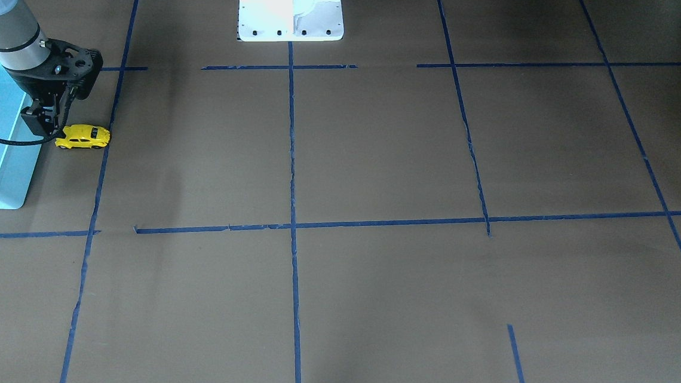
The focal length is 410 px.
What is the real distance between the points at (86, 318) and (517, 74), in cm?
107.6
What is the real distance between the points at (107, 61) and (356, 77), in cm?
59.6
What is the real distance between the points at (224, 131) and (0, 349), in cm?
56.6
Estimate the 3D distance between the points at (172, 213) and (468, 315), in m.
0.611
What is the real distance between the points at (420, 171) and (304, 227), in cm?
28.1
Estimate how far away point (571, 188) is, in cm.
89.3
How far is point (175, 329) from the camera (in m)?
0.747
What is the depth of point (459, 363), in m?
0.746
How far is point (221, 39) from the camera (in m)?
1.017
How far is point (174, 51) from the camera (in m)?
1.000
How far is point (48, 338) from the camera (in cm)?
72.7
